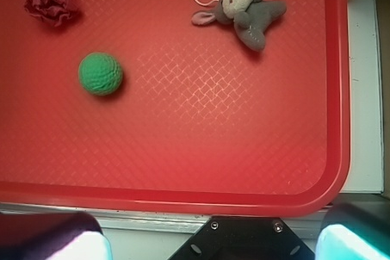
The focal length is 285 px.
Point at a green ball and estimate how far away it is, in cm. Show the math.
Location: (100, 74)
Endpoints: (78, 74), (122, 74)
Size in the image = 122 − 78 = 44 px
Real size ≈ 4.0 cm
Distance from the camera = focal length × real size / size in the image = 285 × 4.0 / 44 = 25.9 cm
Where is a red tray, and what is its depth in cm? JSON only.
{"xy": [165, 197], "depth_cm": 27.6}
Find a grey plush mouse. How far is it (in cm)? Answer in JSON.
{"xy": [244, 10], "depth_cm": 25.6}
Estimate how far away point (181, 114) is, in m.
0.29
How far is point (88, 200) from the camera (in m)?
0.28
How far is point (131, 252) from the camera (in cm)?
27.9
